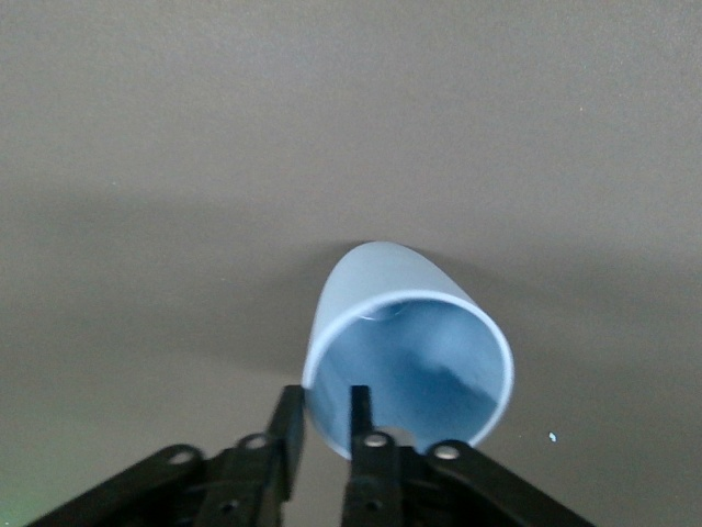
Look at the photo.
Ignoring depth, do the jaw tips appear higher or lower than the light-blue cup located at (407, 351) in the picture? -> lower
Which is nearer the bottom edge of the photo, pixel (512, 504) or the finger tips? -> pixel (512, 504)
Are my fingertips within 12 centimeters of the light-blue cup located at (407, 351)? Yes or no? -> yes
